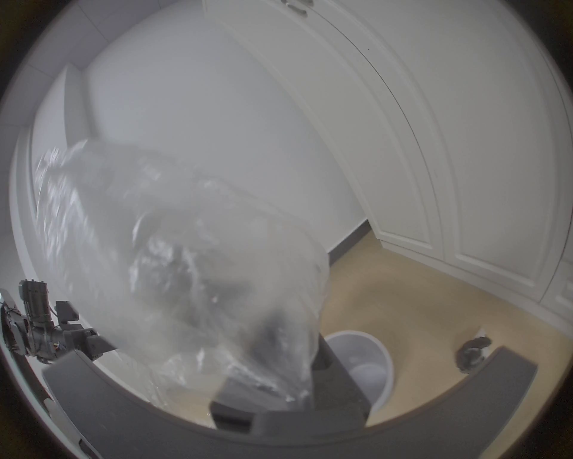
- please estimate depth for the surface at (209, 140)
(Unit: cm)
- About 70.3 centimeters
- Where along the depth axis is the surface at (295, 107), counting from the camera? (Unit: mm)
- About 758 millimeters
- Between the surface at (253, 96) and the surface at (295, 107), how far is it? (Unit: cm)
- About 24.9 centimeters
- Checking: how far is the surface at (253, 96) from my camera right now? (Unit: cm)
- About 70.1 centimeters
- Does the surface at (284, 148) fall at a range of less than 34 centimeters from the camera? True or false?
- False
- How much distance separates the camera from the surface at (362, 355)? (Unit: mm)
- About 365 millimeters
